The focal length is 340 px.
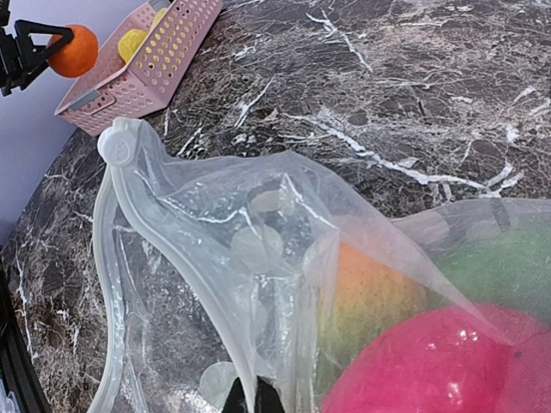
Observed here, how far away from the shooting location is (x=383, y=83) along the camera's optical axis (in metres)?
0.258

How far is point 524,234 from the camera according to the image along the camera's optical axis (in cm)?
14.8

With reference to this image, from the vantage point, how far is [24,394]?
0.909 ft

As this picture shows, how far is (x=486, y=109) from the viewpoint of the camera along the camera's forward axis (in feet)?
0.657

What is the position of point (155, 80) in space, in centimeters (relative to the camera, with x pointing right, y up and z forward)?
(-15.0, 16.1, 39.4)

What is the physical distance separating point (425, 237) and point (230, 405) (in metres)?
0.145

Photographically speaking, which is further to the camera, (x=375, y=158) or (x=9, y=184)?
(x=9, y=184)

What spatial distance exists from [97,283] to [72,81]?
52.9 centimetres

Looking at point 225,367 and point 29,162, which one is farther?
point 29,162

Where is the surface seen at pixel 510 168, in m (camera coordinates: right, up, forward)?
(0.143, 0.024, 0.174)

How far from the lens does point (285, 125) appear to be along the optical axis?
0.286 metres

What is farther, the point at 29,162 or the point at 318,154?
the point at 29,162

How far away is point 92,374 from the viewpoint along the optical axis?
0.245 m

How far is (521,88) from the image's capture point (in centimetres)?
19.3

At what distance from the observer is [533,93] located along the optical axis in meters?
0.186

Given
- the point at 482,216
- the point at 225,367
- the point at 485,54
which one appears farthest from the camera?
the point at 485,54

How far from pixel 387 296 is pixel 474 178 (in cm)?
9.4

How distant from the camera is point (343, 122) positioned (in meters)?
0.256

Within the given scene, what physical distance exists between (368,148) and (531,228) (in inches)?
4.83

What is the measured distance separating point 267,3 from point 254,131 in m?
0.284

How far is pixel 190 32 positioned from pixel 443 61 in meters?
0.363

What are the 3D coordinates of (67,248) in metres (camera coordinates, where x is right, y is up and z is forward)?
(-0.261, -0.052, 0.372)

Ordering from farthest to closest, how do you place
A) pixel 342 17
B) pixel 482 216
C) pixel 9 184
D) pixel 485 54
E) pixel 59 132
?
1. pixel 59 132
2. pixel 9 184
3. pixel 342 17
4. pixel 485 54
5. pixel 482 216
